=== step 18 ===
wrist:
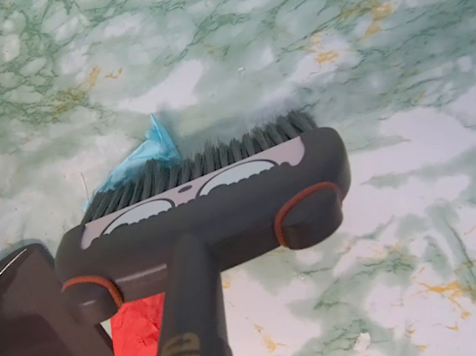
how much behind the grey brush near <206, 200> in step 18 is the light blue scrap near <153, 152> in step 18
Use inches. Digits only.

3.6

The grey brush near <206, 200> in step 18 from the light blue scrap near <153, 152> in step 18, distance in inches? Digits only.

4.0

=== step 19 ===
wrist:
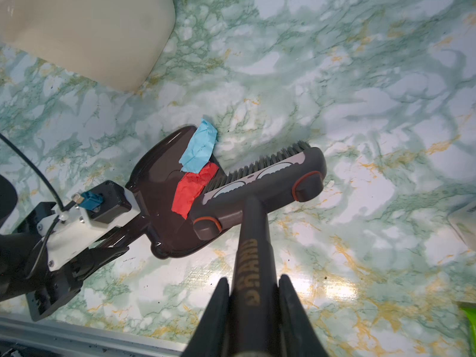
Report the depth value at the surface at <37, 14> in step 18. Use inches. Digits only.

12.8

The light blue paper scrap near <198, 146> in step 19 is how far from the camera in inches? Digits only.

12.2

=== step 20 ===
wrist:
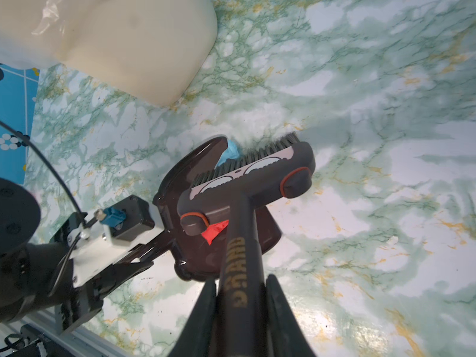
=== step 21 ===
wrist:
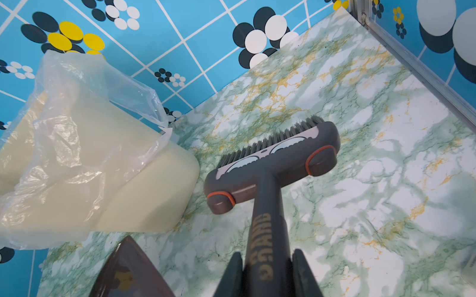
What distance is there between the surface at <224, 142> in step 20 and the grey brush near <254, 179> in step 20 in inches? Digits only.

5.2

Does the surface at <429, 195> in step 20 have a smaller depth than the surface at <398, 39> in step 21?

yes

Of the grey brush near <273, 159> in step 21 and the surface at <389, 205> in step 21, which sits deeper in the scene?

surface at <389, 205> in step 21

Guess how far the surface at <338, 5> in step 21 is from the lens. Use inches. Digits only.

18.0

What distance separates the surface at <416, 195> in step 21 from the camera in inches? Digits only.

10.0

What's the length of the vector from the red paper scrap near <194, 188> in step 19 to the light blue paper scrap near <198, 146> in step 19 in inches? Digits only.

2.4

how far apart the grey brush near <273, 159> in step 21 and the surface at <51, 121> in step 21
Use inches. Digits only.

10.5

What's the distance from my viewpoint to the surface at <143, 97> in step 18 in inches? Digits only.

11.6

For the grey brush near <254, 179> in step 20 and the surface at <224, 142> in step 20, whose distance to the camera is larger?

surface at <224, 142> in step 20

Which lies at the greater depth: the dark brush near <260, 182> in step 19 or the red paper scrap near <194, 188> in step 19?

red paper scrap

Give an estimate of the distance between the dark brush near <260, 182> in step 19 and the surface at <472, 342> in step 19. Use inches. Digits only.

11.5

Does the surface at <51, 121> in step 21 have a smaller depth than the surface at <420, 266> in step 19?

no

